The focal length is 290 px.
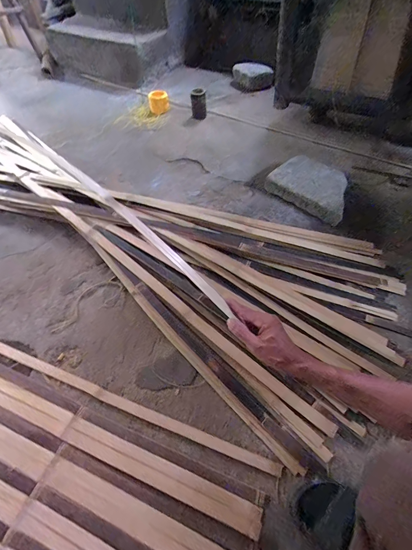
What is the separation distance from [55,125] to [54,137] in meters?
0.113

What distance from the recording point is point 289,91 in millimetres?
1262

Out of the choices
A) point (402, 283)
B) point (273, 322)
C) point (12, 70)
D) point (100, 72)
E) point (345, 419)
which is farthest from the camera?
point (12, 70)

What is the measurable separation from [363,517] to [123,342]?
23.76 inches

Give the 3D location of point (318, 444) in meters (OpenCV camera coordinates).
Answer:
(0.229, 0.346, 0.593)

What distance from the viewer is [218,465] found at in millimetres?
577

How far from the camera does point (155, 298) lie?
77.9 cm

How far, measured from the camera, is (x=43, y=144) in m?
1.317

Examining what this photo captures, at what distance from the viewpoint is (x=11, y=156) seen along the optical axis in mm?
1202

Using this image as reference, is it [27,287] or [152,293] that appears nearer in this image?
[152,293]

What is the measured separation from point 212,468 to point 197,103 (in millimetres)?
1486

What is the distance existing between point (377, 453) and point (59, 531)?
61.0 cm

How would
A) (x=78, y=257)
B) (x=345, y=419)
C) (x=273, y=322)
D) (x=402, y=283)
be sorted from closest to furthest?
1. (x=273, y=322)
2. (x=345, y=419)
3. (x=402, y=283)
4. (x=78, y=257)

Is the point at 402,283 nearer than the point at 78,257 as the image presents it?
Yes

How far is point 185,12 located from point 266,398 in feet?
6.602

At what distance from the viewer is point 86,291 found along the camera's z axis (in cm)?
84.2

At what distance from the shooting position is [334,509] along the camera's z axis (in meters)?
0.528

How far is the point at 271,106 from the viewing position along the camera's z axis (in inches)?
53.94

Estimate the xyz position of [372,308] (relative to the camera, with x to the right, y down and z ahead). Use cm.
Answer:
(43.7, 8.9, 76.3)

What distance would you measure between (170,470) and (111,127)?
140.6 cm

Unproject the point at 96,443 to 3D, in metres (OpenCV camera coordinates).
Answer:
(-0.222, 0.343, 0.603)

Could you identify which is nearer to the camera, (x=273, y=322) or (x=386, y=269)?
(x=273, y=322)

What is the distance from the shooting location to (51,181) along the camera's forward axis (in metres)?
1.053
